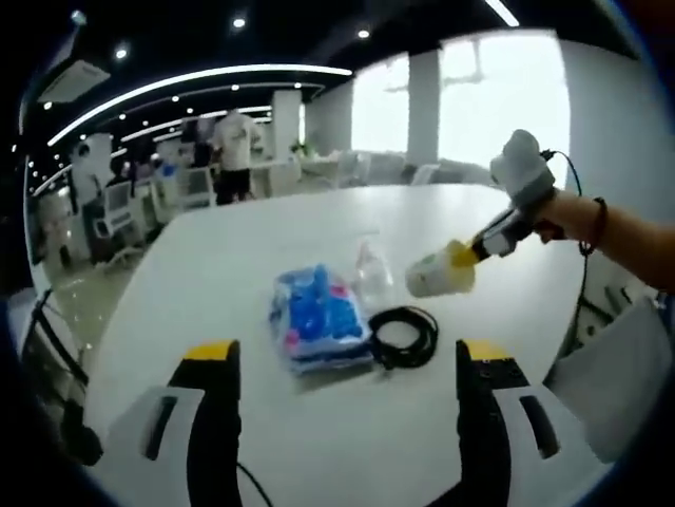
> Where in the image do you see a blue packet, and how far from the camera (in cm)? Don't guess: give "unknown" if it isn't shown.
(315, 317), 27.7 centimetres
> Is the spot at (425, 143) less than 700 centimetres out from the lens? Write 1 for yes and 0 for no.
1
